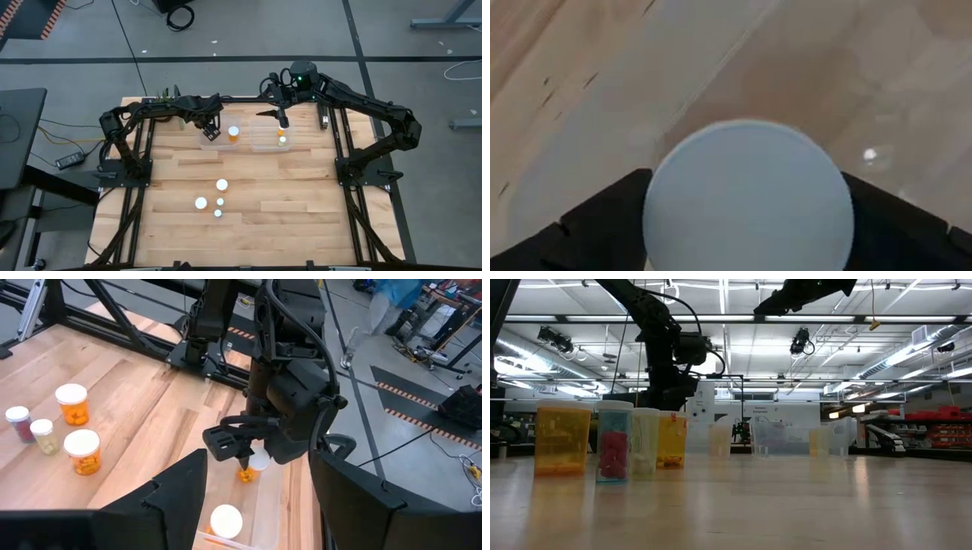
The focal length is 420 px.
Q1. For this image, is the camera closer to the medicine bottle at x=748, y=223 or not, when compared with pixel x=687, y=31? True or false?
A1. True.

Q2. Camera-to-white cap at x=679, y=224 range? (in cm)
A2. 9.1 cm.

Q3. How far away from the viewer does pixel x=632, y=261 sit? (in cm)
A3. 8.7 cm.

